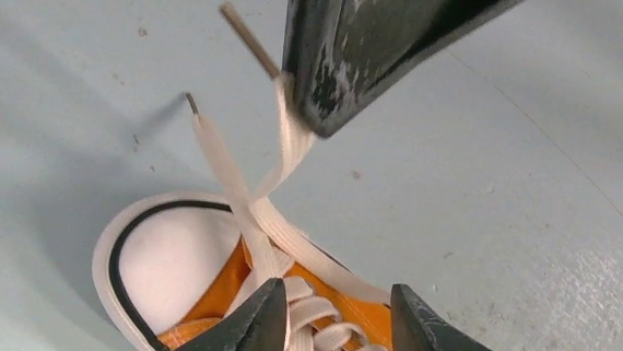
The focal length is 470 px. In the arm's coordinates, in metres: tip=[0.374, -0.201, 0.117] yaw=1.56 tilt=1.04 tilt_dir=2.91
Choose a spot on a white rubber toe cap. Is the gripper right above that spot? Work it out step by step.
White rubber toe cap: pixel (169, 262)
Going straight down, the gripper lands at: (266, 292)
Offset right in the picture ≈ -0.049 m
Offset up in the picture ≈ 0.012 m
Picture right, in the arm's axes = (cos(yaw), sin(yaw)) = (cos(1.56), sin(1.56)) = (0.011, 1.000)
Picture up, in the arm's axes = (-sin(yaw), cos(yaw)) = (-1.000, 0.011)
Move = offset right × picture right + offset up × picture up = -0.049 × (0.011, 1.000) + 0.012 × (-1.000, 0.011) = (-0.013, -0.049) m
New position = tip + move = (0.374, -0.201) + (-0.013, -0.049) = (0.361, -0.250) m
Distance to move = √((-0.013)² + (-0.049)²) = 0.051 m
Lined up (within 0.02 m)? 0.051 ≥ 0.02, so no
